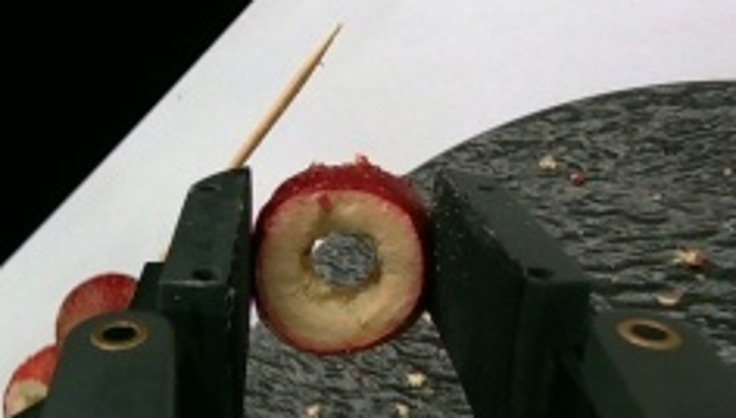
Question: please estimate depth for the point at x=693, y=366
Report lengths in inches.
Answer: Roughly 2.7 inches from the viewpoint.

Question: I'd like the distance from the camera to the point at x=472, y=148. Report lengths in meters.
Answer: Approximately 0.232 meters.

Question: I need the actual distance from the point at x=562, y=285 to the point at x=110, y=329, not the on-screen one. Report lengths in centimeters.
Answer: I get 4.7 centimeters.

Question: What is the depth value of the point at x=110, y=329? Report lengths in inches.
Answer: 2.7 inches, roughly.

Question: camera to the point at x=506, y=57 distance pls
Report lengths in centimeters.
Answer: Approximately 30.0 centimeters.

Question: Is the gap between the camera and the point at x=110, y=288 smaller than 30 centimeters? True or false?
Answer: true

